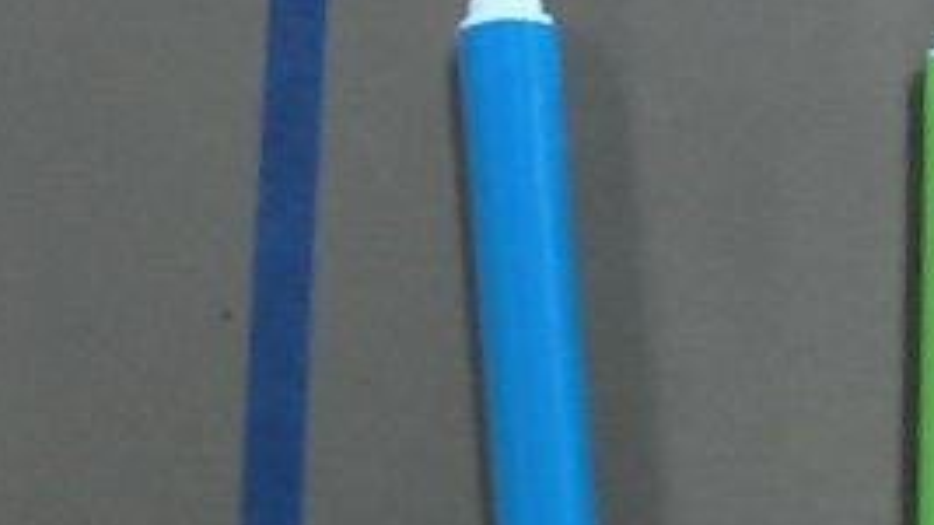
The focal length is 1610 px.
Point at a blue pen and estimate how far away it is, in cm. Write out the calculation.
Pixel: (505, 50)
Edges: (486, 434), (584, 427)
Size in pixels = sqrt((584 - 486)**2 + (434 - 427)**2) = 98 px
Actual size ~ 1.5 cm
Depth = focal length * actual size / size in pixels = 1610 * 1.5 / 98 = 24.6 cm
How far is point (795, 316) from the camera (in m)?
0.253
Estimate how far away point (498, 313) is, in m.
0.243
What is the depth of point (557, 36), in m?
0.262
